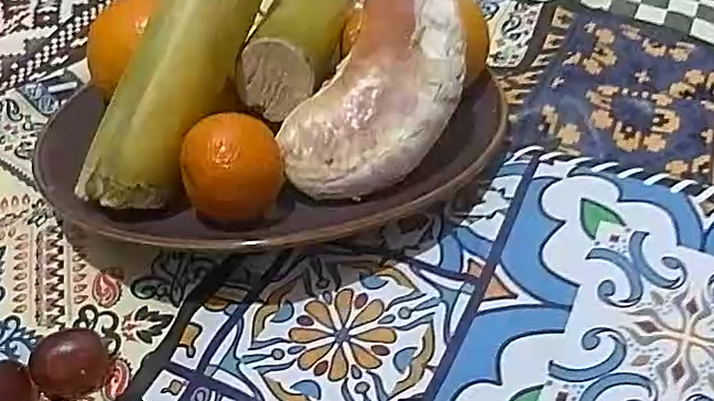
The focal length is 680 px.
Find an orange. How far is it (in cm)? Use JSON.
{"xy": [230, 163], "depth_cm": 21.5}
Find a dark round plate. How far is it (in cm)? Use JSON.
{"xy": [476, 128], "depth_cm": 24.4}
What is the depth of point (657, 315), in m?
0.178
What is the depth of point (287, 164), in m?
0.226
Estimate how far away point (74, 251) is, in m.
0.254
